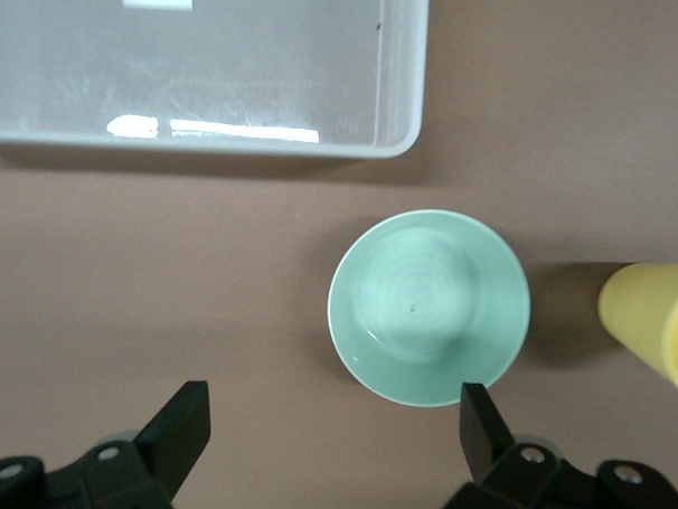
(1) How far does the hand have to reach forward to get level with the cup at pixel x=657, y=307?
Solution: about 7.3 centimeters
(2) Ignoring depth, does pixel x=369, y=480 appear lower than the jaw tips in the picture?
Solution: yes
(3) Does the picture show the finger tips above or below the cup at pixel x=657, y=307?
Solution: below
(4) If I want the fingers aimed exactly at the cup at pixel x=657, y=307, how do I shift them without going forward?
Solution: 17.2 centimeters to the right, then 2.2 centimeters up
